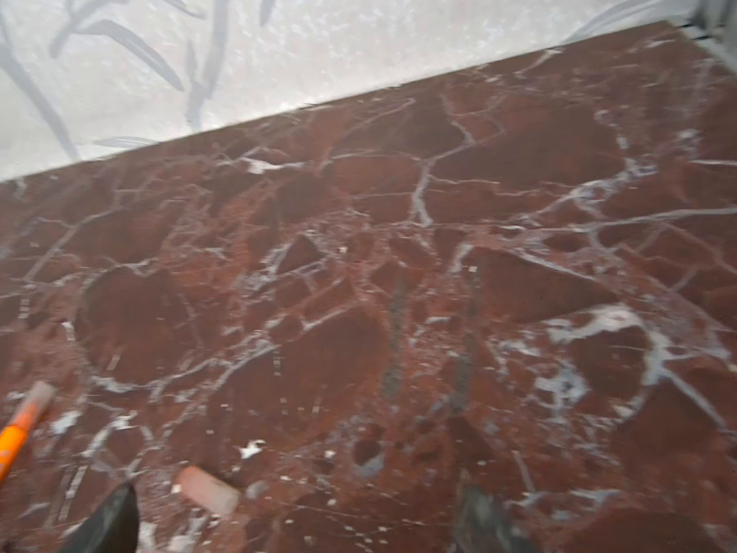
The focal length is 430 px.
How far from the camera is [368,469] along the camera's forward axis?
259 millimetres

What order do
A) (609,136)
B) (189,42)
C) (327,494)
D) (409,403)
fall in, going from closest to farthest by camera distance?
1. (327,494)
2. (409,403)
3. (609,136)
4. (189,42)

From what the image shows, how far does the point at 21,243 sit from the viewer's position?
17.82 inches

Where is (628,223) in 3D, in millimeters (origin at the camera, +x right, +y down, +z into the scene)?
(177, -36, 343)

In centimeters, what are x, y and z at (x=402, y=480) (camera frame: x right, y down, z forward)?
(1.5, 10.6, 25.3)

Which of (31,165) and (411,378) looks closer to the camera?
(411,378)

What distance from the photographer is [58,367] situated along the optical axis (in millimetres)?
333

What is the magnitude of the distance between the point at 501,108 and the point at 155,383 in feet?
1.31

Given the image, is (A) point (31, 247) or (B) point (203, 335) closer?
(B) point (203, 335)

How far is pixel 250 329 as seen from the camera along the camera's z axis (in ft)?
1.08

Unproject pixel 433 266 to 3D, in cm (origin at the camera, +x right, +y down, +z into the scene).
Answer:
(4.5, -0.8, 34.3)

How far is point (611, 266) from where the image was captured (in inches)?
12.70

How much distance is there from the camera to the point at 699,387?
26.9cm

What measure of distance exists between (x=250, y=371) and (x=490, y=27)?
0.46m

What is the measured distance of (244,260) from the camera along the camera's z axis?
377mm

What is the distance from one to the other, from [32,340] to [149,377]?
0.15 meters

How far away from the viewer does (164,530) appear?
24.7 centimetres

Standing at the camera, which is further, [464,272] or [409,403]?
[464,272]

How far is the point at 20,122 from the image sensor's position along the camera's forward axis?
1.770ft

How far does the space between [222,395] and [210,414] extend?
1.4cm

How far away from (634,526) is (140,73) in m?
0.62

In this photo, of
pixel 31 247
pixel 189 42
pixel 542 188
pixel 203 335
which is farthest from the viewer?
pixel 189 42

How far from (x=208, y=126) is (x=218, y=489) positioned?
0.47 metres
